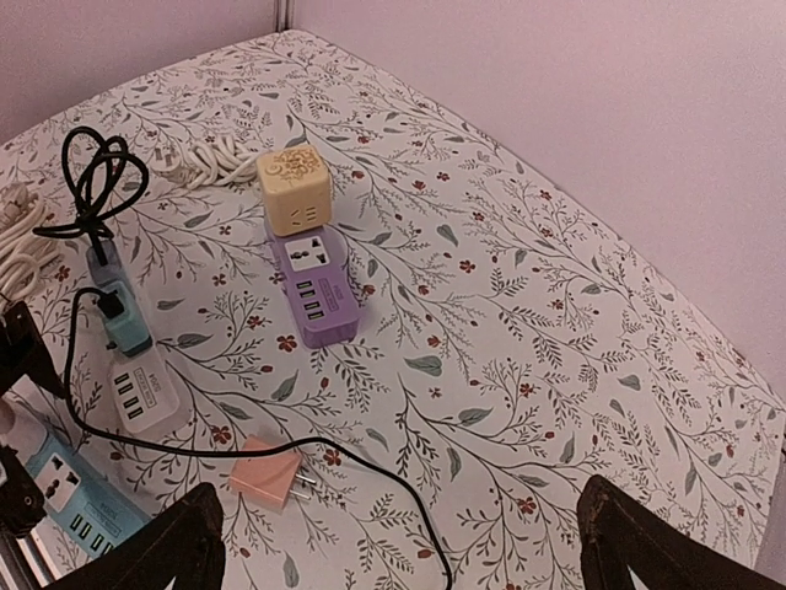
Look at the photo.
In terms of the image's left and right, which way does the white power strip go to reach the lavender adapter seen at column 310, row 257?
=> right
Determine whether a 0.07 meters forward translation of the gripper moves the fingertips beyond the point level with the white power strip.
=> no
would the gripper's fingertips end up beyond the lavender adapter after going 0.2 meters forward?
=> no
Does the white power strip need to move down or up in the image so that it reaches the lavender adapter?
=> up
